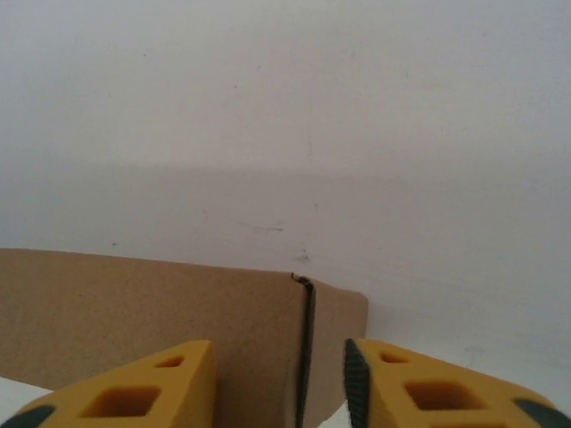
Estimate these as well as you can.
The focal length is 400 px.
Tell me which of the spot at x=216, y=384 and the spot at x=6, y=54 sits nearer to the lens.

the spot at x=216, y=384

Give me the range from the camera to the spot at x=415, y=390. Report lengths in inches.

2.9 inches

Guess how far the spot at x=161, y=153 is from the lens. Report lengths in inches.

10.1 inches

